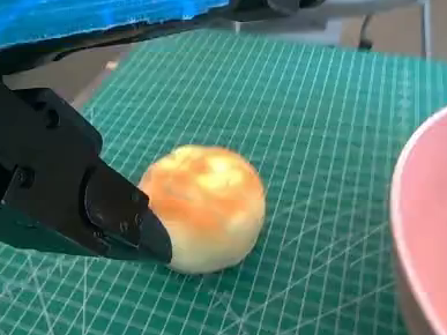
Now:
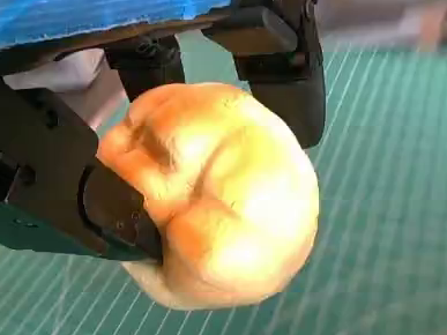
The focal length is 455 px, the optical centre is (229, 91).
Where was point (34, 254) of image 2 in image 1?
hidden
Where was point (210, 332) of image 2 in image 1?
hidden
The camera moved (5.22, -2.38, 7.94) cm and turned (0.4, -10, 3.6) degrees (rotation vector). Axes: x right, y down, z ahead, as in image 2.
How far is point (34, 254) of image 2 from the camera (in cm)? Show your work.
Match in image 1: hidden, so can't triangulate
Estimated depth ≈ 25.5 cm
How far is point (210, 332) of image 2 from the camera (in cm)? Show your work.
Match in image 1: hidden, so can't triangulate
Estimated depth ≈ 20.2 cm
